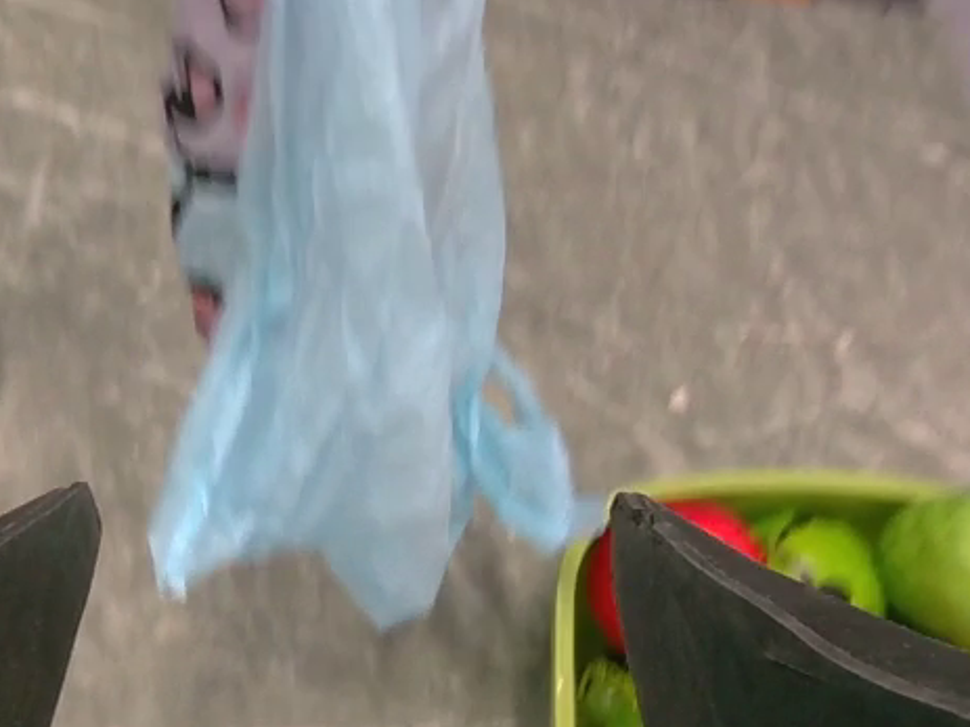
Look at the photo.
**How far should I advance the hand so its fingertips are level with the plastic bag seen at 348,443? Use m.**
0.058 m

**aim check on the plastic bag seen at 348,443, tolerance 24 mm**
no

